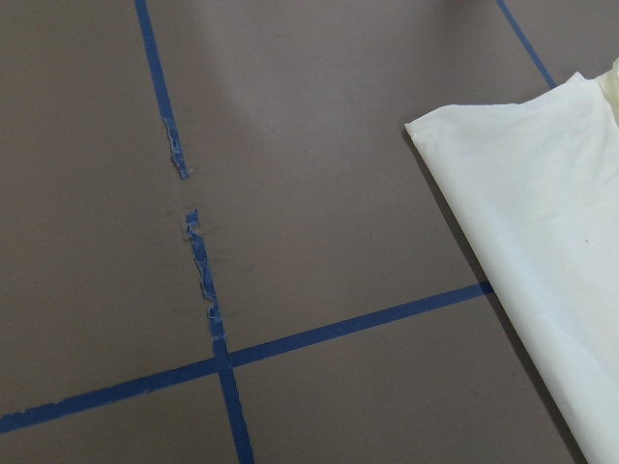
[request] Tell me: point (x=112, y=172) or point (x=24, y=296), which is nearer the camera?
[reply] Point (x=24, y=296).
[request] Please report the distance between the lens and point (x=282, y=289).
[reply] 32.8cm.
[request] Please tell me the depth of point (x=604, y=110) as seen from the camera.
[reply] 47.8cm.
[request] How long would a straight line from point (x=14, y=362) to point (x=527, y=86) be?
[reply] 51.1cm.
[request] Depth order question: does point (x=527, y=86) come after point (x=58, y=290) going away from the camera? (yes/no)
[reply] Yes.
